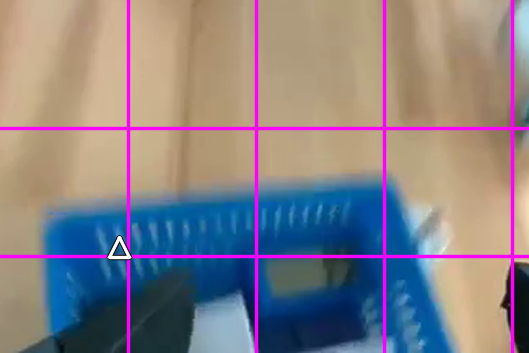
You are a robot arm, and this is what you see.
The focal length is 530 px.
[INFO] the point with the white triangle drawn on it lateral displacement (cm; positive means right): -9.0
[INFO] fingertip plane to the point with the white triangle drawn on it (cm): 10.3
